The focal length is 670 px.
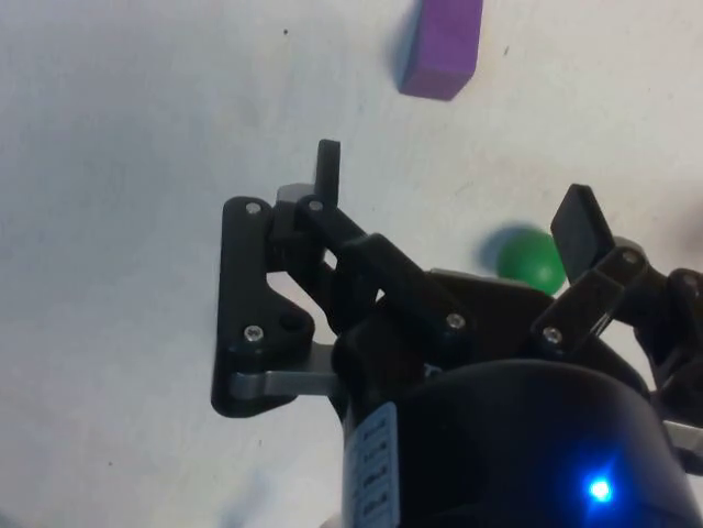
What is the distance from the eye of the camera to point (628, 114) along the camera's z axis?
0.378m

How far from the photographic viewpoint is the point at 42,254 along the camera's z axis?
430mm

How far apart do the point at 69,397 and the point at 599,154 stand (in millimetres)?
419

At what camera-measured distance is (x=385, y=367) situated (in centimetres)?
13.5

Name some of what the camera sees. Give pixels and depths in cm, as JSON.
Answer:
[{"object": "purple triangular block", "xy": [444, 50], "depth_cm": 32.2}, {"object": "green ball", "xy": [527, 254], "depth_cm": 40.6}]

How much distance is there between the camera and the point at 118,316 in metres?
0.467

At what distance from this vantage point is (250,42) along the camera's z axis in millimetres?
345

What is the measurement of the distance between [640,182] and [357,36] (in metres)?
0.194

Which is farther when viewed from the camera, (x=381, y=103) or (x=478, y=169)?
(x=478, y=169)

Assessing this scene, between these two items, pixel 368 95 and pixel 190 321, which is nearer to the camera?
pixel 368 95

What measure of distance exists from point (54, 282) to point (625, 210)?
1.219 ft

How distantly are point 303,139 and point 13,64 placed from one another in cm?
15.4

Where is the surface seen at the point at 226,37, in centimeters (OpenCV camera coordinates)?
(-6.5, -12.1, 34.3)

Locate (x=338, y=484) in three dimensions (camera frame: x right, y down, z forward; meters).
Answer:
(-0.013, 0.190, 0.612)

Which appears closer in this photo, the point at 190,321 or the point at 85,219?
the point at 85,219

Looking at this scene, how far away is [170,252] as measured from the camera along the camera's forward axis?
1.416 ft

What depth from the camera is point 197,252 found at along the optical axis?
0.432m

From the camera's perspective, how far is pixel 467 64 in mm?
323
